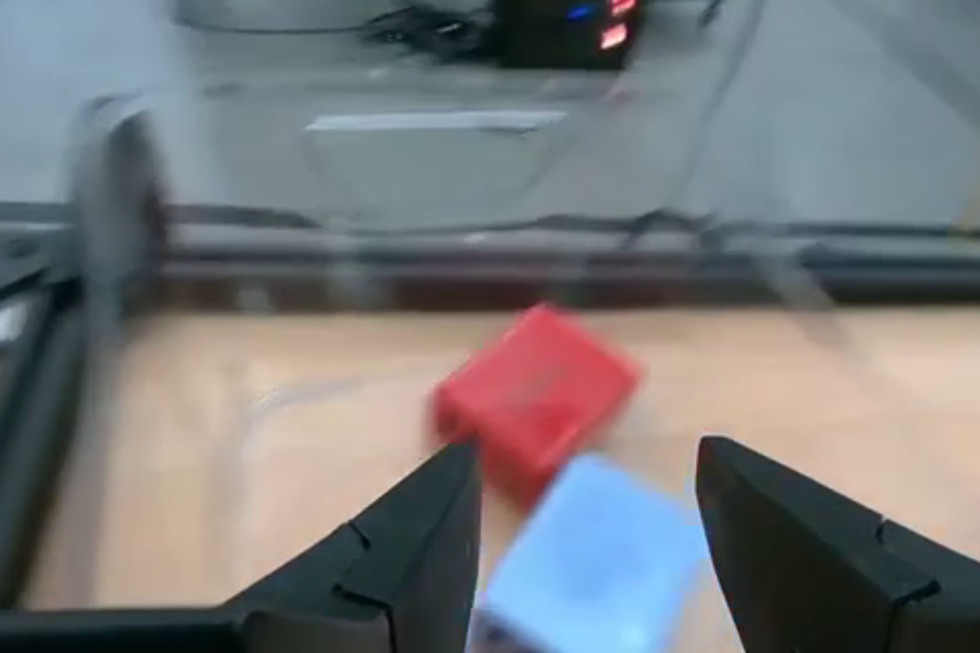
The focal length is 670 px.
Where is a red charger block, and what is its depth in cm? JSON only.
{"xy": [535, 395], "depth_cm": 21.5}
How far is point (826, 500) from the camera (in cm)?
8.0
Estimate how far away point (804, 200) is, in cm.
198.0
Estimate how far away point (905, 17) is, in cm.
334.5
